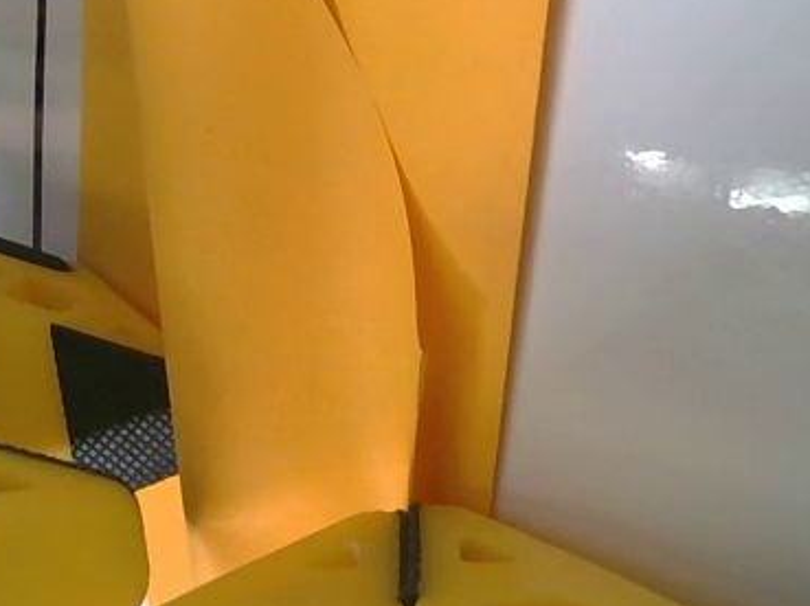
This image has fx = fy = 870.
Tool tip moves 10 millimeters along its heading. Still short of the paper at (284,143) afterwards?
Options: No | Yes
Yes

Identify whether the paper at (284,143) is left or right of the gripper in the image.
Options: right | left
left

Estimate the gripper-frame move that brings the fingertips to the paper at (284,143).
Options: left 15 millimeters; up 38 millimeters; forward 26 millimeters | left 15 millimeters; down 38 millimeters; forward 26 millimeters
left 15 millimeters; up 38 millimeters; forward 26 millimeters

